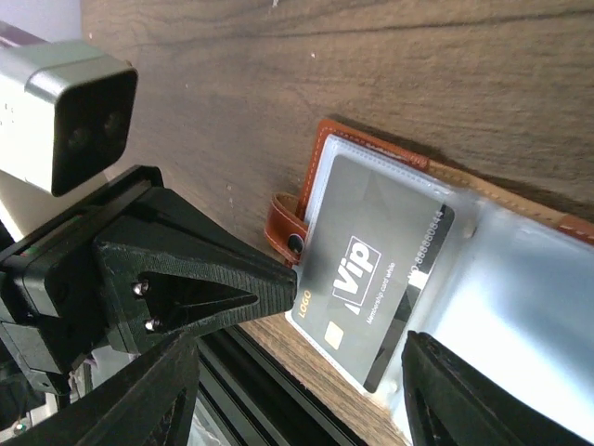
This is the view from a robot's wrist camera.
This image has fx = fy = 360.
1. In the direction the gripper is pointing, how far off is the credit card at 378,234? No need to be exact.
5cm
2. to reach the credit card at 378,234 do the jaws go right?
yes
